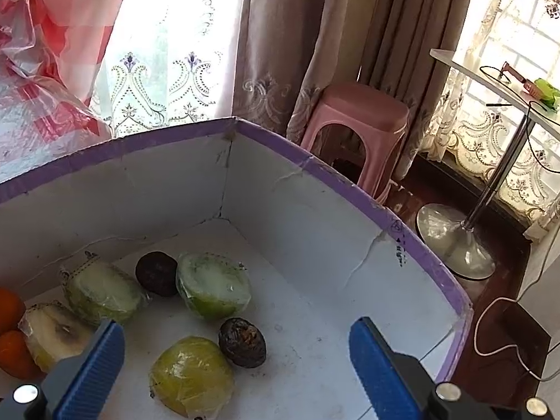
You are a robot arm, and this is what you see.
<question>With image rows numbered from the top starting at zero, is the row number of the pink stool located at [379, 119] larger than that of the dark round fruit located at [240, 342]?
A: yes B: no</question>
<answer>B</answer>
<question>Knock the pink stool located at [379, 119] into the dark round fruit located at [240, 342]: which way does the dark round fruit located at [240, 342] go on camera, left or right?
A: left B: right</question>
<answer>A</answer>
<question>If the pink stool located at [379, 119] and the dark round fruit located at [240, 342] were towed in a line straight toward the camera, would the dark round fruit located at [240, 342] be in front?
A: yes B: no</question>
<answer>A</answer>
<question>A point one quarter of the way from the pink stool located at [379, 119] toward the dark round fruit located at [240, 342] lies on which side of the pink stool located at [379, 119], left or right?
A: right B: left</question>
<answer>B</answer>
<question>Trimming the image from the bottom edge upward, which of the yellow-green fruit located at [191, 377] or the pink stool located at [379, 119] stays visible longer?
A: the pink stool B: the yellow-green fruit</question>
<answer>A</answer>
